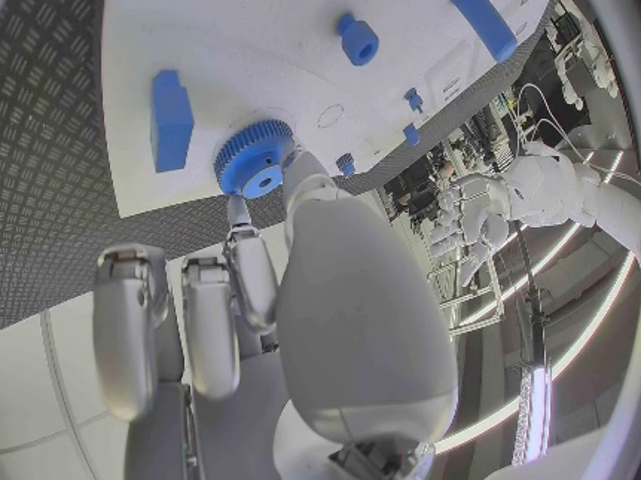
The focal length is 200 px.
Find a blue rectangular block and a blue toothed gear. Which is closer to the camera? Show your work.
Blue rectangular block: pixel (171, 113), depth: about 5.3 cm
Blue toothed gear: pixel (250, 156), depth: about 12.0 cm
Compare the depths: 5.3 < 12.0
Answer: blue rectangular block
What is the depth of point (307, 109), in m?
0.122
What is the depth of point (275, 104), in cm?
10.5
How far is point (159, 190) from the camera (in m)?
0.114
